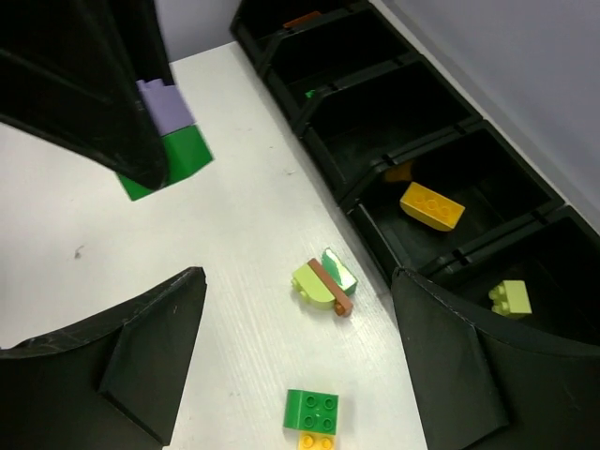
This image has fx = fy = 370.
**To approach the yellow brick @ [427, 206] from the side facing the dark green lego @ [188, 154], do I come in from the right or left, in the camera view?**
Left

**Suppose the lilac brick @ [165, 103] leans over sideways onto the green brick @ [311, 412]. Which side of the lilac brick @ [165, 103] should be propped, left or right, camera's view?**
Right

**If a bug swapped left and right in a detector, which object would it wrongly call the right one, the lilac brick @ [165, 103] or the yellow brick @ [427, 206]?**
The lilac brick

